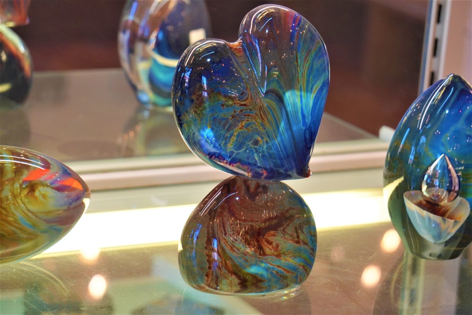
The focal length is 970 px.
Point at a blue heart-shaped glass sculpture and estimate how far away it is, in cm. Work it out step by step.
Pixel: (254, 95)
Edges: (222, 169), (292, 12)
Span in the image = sqrt((292 - 222)^2 + (169 - 12)^2) = 172 px
Real span ≈ 12.1 cm
Distance from the camera = focal length * real span / span in the image = 970 * 12.1 / 172 = 68.2 cm
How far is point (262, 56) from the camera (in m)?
0.673
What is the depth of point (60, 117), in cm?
103.2
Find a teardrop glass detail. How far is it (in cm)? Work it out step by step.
Pixel: (441, 181)
Edges: (439, 203), (442, 154)
Span in the image = sqrt((442 - 439)^2 + (203 - 154)^2) = 49 px
Real span ≈ 3.6 cm
Distance from the camera = focal length * real span / span in the image = 970 * 3.6 / 49 = 71.3 cm
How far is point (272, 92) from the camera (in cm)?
67.5
